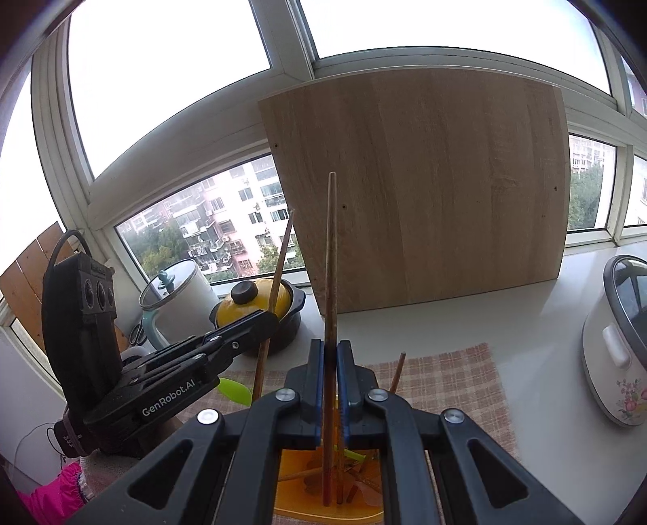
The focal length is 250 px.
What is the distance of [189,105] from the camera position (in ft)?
1.067

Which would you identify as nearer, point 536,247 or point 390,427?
point 390,427

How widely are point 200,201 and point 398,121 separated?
0.461 metres

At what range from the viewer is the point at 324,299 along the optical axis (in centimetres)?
47.6

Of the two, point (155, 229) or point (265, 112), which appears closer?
point (265, 112)

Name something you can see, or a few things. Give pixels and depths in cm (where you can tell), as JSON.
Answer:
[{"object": "rice cooker", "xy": [615, 347]}, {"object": "orange holder", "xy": [291, 465]}, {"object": "checked cloth", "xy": [453, 376], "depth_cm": 31.8}, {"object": "white pot", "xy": [182, 295], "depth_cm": 44.1}]

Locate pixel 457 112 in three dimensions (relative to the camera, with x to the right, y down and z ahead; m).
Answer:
(0.199, -0.254, 0.270)

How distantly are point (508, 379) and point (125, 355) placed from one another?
0.856 meters

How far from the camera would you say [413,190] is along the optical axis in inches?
13.75

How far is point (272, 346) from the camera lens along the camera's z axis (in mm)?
423

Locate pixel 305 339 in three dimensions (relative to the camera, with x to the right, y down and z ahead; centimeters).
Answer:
(-3.9, 11.0, 45.9)

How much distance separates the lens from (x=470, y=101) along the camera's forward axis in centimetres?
25.5

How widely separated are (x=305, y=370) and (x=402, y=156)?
1.114ft

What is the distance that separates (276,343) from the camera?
1.386 ft

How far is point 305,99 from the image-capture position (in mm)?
294

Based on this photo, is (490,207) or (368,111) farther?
(490,207)

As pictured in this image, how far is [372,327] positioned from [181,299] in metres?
0.379

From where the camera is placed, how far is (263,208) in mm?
520
